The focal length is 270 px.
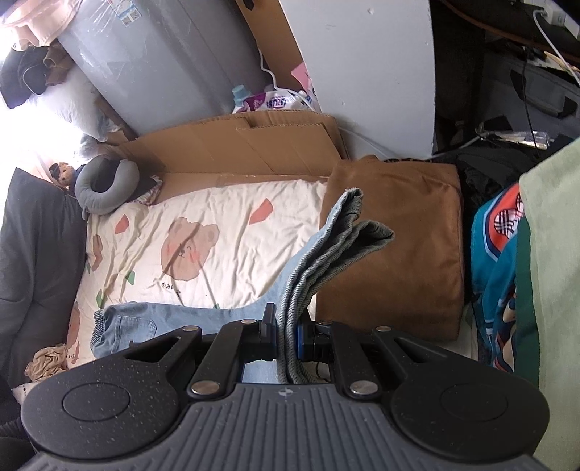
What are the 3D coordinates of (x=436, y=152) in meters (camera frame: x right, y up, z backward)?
(0.353, 0.217, -0.537)

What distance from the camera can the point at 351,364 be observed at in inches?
2.64

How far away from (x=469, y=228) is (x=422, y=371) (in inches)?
19.08

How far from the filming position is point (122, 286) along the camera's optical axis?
79.5 cm

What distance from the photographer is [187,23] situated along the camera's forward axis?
0.50 meters

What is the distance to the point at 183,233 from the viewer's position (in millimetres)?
793

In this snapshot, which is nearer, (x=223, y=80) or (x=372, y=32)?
(x=372, y=32)

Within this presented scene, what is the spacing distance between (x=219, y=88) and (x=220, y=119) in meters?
0.13

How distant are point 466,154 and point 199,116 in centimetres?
73.3

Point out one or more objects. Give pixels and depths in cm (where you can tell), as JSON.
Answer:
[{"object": "back pocket", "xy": [127, 326], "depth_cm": 67.9}, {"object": "tan cloth", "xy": [47, 366]}, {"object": "jeans", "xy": [326, 246]}, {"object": "brown folded garment", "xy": [398, 236]}, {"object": "grey neck pillow", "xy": [105, 180], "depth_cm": 89.7}]

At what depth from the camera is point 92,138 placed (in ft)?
2.66

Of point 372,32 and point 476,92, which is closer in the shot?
point 372,32

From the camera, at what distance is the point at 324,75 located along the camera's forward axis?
443 millimetres

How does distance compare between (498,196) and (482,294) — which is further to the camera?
(482,294)

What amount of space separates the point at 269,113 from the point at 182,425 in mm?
667

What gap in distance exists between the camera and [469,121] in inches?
20.52

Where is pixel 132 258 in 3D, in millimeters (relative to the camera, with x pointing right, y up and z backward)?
(-536, -49, -830)

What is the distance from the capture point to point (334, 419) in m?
0.04
